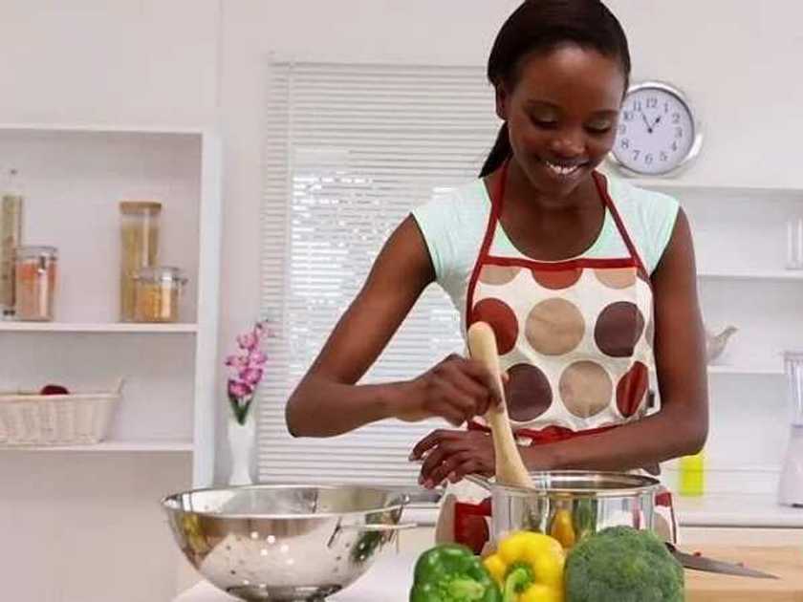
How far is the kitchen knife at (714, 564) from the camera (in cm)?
152.6
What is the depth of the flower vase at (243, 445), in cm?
364.6
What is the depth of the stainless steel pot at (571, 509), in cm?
132.6
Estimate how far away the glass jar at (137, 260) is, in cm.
368.4
